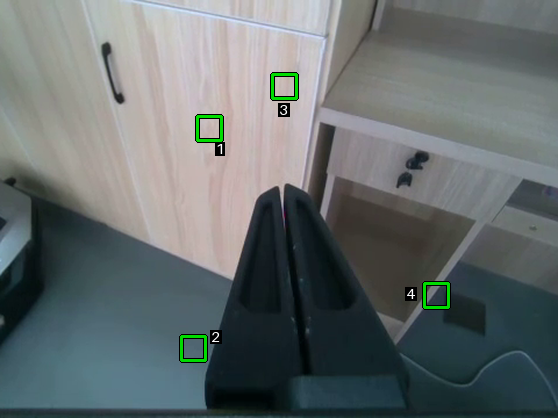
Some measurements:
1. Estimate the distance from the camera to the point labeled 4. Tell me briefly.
Looks like 1.099 m.
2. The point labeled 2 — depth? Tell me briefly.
Approximately 0.920 m.
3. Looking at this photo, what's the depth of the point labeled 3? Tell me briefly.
Somewhere near 0.577 m.
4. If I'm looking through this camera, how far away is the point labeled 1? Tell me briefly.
Maybe 0.680 m.
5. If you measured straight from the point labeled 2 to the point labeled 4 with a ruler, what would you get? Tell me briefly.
~0.678 m
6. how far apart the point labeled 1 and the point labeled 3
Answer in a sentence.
It's about 0.171 m.
